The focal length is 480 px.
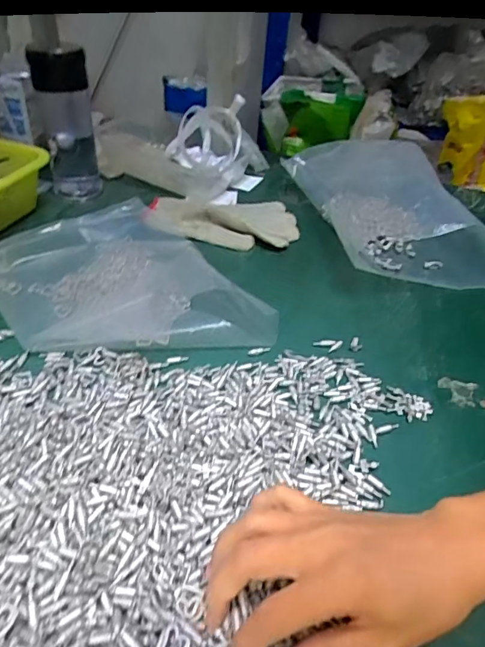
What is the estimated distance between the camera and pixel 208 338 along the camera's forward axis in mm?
434

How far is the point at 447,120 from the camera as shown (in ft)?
5.485

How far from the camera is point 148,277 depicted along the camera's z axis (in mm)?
499

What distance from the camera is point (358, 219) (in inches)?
24.74

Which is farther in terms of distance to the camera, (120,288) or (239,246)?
(239,246)

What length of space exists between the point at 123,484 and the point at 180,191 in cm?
52.2

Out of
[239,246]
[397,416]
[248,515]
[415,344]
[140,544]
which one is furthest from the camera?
[239,246]

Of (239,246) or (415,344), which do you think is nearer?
(415,344)

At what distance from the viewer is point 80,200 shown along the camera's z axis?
0.690 metres

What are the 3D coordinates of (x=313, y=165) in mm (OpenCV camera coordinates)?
(102, -228, 685)

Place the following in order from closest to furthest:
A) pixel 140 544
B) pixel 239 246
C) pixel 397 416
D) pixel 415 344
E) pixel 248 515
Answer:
pixel 248 515, pixel 140 544, pixel 397 416, pixel 415 344, pixel 239 246

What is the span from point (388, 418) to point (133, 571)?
22.1 cm

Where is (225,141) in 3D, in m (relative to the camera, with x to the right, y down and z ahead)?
(-0.027, -0.292, 0.765)

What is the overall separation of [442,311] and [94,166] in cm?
51.6

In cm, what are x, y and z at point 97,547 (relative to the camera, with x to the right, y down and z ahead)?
(-8.6, 13.2, 28.1)

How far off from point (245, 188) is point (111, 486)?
54.7cm

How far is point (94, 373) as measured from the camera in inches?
15.94

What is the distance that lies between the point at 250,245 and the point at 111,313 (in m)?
0.212

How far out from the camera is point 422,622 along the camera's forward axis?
0.222 meters

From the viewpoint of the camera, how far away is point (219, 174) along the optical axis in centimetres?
71.2

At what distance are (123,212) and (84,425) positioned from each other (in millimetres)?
347

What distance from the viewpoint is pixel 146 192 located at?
0.706m

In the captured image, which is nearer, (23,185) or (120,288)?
(120,288)
